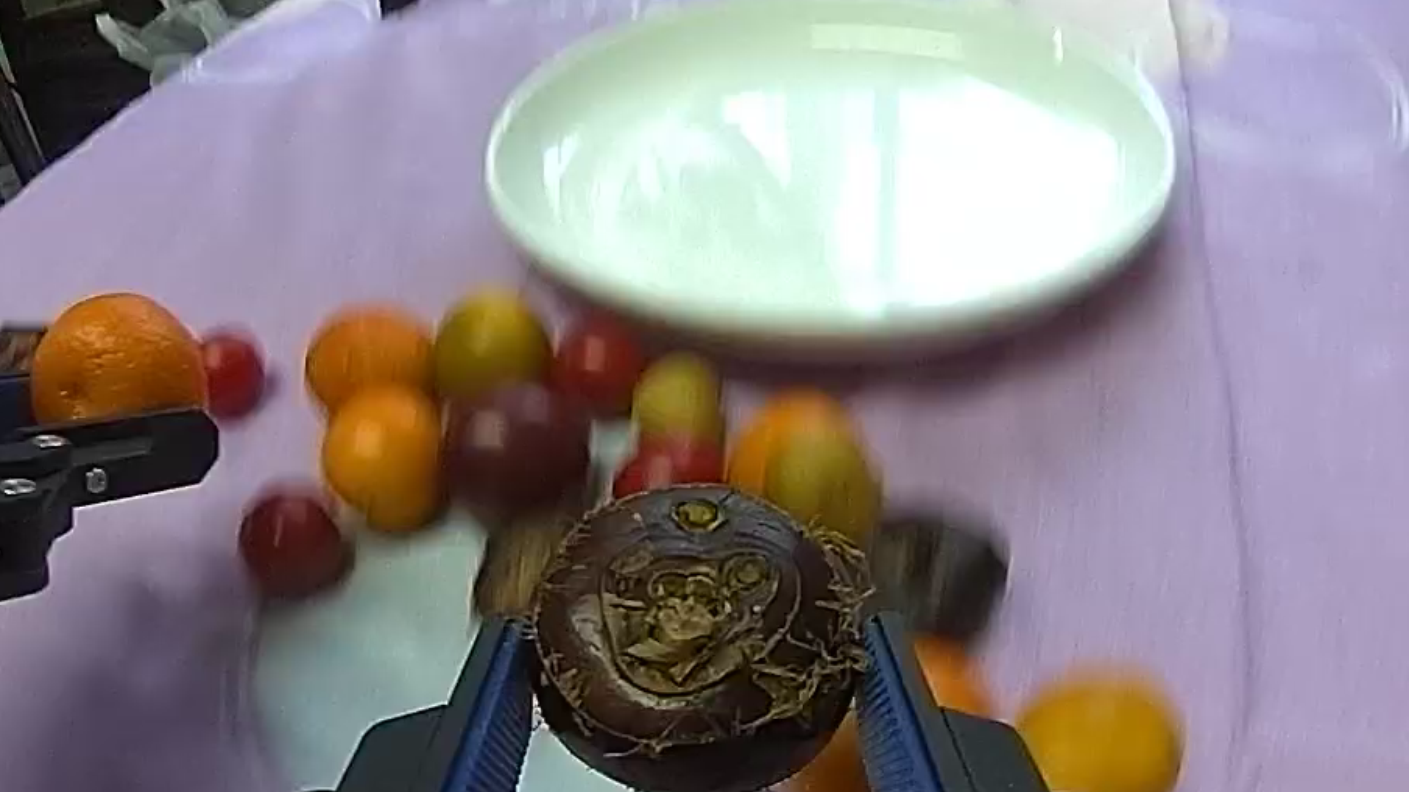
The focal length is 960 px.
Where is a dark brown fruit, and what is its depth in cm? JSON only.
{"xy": [694, 625], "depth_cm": 10.9}
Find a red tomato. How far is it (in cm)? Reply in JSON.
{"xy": [599, 357], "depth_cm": 27.0}
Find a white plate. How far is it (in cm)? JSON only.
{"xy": [789, 167], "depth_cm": 36.5}
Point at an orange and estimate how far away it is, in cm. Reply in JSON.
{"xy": [114, 357], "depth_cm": 19.0}
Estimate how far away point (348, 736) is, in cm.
21.3
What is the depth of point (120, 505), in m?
0.29
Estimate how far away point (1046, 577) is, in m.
0.22
